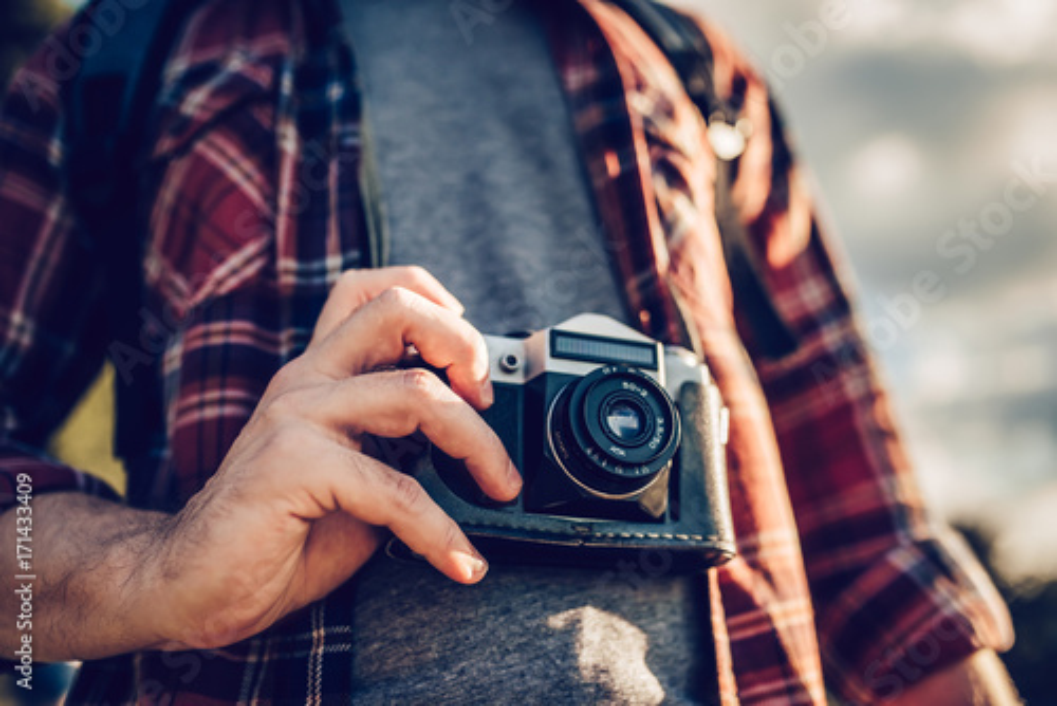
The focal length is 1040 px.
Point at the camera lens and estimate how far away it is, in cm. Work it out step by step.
Location: (614, 430)
Opposite edges: (550, 440), (677, 419)
Span in pixels = √((677 - 550)² + (440 - 419)²) = 129 px
Physical span ≈ 5.2 cm
Distance from the camera = focal length × physical span / span in pixels = 1040 × 5.2 / 129 = 41.9 cm
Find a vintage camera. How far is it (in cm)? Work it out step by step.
Location: (599, 451)
Opposite edges: (425, 455), (721, 459)
Span in pixels = √((721 - 425)² + (459 - 455)²) = 296 px
Physical span ≈ 12.2 cm
Distance from the camera = focal length × physical span / span in pixels = 1040 × 12.2 / 296 = 42.9 cm
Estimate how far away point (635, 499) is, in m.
0.42
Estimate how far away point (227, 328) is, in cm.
45.5
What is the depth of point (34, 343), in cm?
50.6
